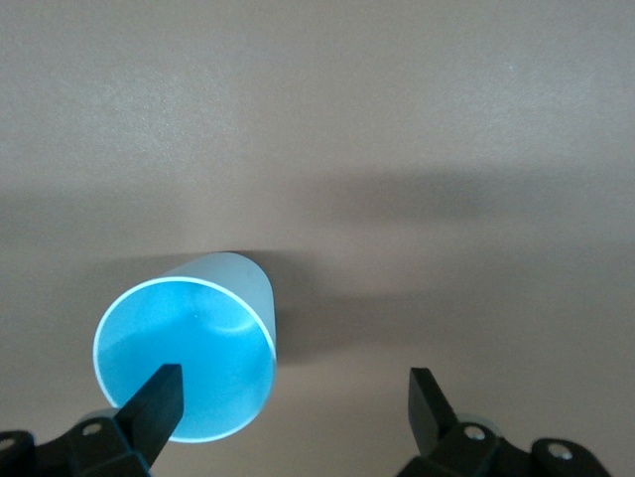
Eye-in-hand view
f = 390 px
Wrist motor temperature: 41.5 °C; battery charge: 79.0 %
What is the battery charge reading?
79.0 %
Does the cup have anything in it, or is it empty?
The cup looks empty.
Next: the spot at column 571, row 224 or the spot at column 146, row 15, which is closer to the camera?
That's the spot at column 146, row 15.
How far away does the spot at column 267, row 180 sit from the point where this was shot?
The depth is 9.0 inches.
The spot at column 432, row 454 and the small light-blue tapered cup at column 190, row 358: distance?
Around 6.2 inches, point to point.
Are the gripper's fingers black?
Yes, they're black.
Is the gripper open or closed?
It's open.
